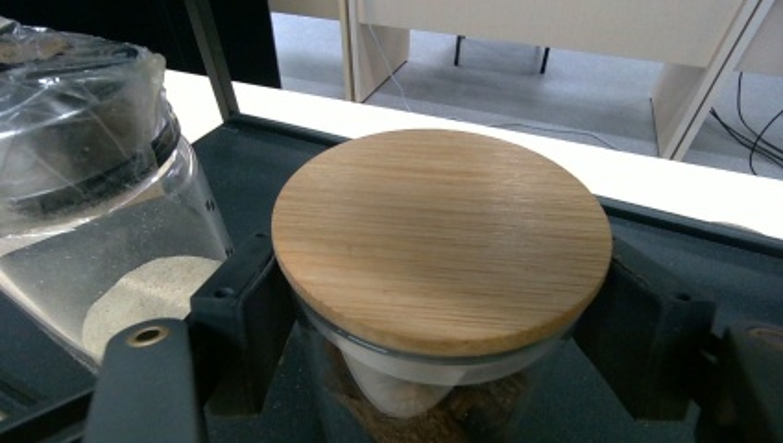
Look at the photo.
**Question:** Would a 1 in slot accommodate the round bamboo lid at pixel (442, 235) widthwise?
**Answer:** no

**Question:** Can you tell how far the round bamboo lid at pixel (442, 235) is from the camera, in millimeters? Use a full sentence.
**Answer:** In this image, the depth of the round bamboo lid at pixel (442, 235) is roughly 68 mm.

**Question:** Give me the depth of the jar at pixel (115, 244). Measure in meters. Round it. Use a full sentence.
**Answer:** The estimated depth of the jar at pixel (115, 244) from the camera is 0.10 m.

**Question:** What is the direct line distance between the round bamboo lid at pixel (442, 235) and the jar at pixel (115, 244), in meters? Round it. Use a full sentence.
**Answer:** A straight line from the round bamboo lid at pixel (442, 235) to the jar at pixel (115, 244) would be 0.08 m long.

